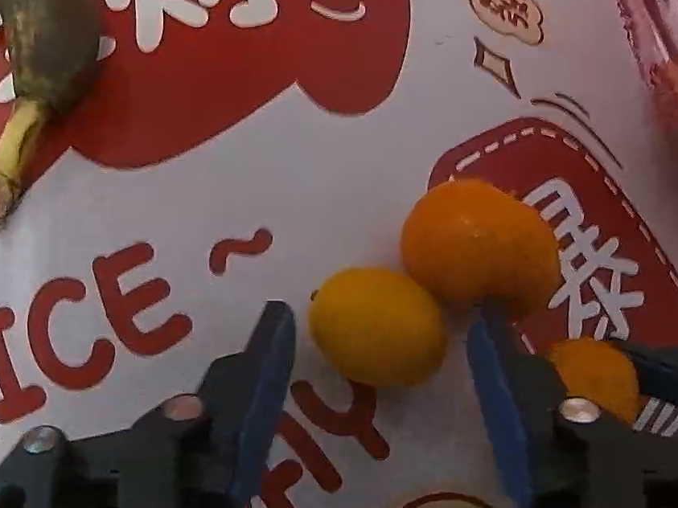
Is the small orange at (473, 243) more than 50 mm wide, edge to edge?
(A) No
(B) Yes
Answer: (A)
